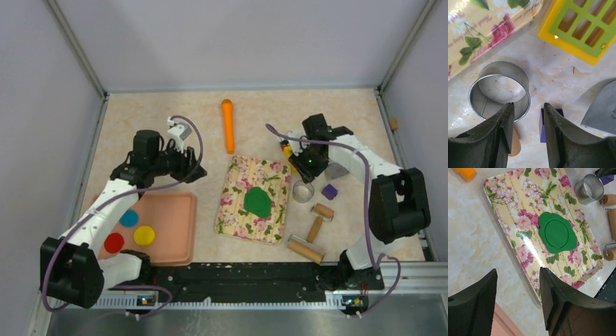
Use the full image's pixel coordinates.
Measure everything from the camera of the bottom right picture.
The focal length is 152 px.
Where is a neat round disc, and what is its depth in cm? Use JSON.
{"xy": [556, 231], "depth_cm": 34.7}
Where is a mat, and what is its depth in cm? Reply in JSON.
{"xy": [516, 196], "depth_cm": 32.4}
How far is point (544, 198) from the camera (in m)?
0.351
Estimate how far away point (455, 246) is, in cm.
27.0
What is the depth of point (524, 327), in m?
0.307
